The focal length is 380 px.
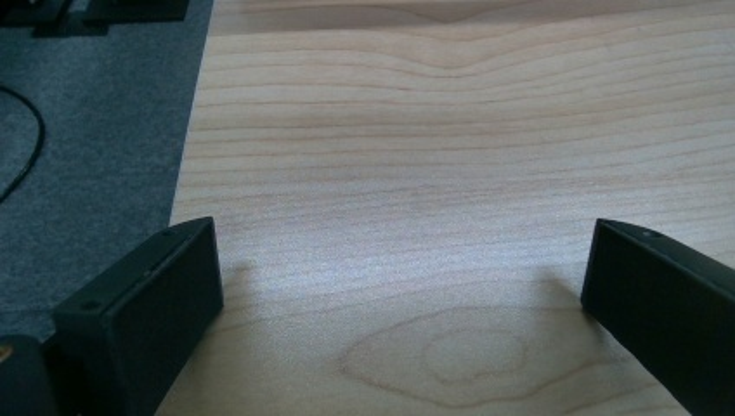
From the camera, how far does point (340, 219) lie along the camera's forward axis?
10.8cm

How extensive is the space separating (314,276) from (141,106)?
92.8cm

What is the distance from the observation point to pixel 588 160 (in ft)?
0.38

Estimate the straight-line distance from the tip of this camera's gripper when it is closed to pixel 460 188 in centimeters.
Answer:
2.2

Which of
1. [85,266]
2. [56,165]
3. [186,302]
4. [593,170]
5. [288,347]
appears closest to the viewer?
[186,302]

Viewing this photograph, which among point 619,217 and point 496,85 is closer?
point 619,217

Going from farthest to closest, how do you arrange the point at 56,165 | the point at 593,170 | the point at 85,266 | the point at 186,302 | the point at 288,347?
the point at 56,165 → the point at 85,266 → the point at 593,170 → the point at 288,347 → the point at 186,302

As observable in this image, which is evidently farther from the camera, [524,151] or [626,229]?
[524,151]

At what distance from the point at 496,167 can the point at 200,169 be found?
9.2 centimetres

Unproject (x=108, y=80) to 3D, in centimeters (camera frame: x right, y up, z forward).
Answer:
(-61.0, 30.1, 88.2)

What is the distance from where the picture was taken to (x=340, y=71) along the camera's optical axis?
0.13m

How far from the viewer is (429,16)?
147mm

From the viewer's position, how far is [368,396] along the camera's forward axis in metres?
0.09

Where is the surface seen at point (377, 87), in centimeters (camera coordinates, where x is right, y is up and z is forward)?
(0.4, 4.2, 13.0)

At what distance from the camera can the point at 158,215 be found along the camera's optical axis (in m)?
0.72

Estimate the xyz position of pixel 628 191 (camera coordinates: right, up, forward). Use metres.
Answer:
(0.079, 0.005, 0.112)

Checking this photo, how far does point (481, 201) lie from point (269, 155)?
66 millimetres

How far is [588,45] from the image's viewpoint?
139mm

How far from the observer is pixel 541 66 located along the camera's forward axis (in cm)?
13.5

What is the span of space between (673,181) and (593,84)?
1.65 inches

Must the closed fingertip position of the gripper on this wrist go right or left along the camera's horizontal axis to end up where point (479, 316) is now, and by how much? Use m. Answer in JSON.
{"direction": "right", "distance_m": 0.018}

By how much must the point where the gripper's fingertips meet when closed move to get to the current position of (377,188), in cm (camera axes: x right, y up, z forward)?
(-0.7, 1.2, 0.0)

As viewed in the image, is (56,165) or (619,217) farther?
(56,165)

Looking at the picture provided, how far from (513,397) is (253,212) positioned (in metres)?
0.08

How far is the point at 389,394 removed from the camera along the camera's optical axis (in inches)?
3.47

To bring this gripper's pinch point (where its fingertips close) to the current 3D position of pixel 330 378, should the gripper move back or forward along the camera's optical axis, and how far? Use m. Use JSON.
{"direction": "back", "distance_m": 0.023}

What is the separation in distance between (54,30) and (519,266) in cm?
129.5
